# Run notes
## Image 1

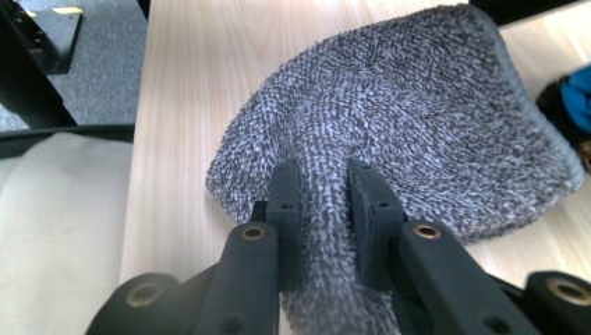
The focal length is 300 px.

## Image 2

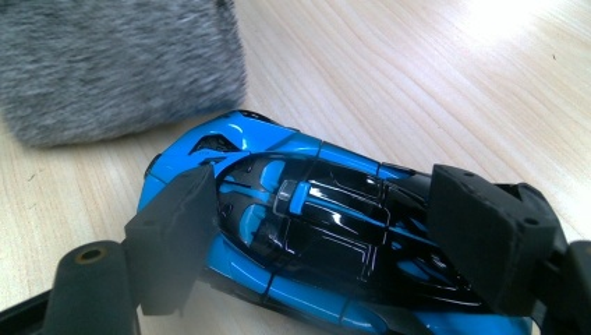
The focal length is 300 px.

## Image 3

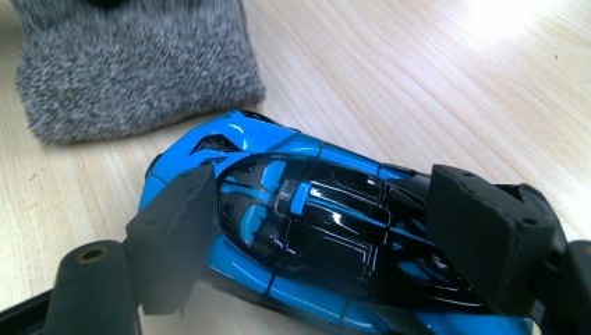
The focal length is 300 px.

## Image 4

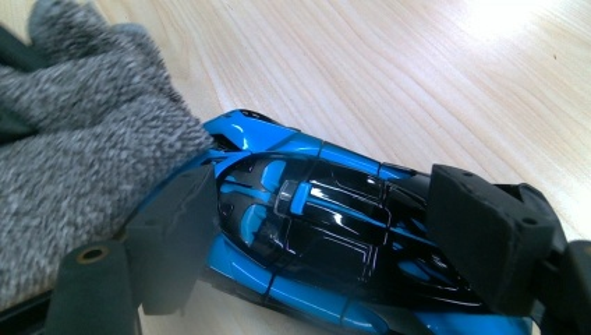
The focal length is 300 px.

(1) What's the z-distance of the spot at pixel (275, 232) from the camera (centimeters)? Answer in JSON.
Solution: {"estimate_cm": 10}
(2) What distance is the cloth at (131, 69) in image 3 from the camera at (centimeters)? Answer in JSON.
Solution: {"estimate_cm": 14}
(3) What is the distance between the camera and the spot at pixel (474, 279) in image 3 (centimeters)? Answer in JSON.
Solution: {"estimate_cm": 7}
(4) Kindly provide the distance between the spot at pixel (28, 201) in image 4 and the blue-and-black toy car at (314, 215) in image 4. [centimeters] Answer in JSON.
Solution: {"estimate_cm": 9}
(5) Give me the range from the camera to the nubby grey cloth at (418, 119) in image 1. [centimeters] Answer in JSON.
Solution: {"estimate_cm": 15}
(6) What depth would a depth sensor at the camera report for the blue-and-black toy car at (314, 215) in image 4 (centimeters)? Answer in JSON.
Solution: {"estimate_cm": 10}
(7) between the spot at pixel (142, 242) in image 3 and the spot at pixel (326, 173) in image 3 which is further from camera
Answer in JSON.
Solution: {"estimate": "spot at pixel (326, 173) in image 3"}
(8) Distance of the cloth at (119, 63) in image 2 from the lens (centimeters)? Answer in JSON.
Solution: {"estimate_cm": 13}
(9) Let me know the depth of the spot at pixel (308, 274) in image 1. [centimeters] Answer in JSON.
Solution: {"estimate_cm": 8}
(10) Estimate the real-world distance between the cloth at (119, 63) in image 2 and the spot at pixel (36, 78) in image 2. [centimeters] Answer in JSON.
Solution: {"estimate_cm": 4}
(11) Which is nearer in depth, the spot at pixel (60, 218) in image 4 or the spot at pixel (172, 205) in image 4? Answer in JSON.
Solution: {"estimate": "spot at pixel (172, 205) in image 4"}
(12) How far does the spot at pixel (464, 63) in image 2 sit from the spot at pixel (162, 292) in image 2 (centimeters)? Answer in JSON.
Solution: {"estimate_cm": 20}
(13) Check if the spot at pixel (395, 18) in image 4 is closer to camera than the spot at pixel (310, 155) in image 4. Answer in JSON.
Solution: {"estimate": false}
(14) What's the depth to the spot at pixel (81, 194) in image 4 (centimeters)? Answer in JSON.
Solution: {"estimate_cm": 10}
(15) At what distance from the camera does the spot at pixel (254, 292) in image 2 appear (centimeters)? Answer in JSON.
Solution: {"estimate_cm": 10}
